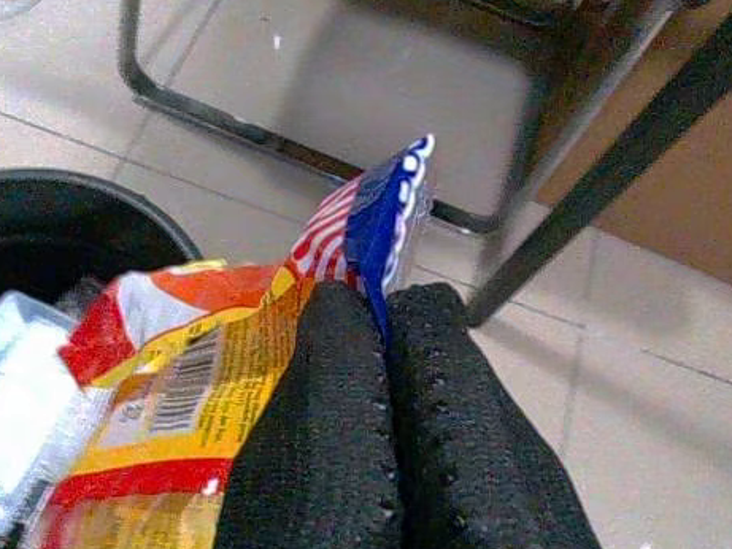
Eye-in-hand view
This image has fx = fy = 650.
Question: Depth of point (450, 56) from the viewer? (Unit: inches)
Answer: 34.1 inches

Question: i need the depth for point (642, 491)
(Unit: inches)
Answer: 27.6 inches

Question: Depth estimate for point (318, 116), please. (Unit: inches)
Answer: 31.4 inches

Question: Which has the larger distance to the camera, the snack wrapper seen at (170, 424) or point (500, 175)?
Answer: point (500, 175)

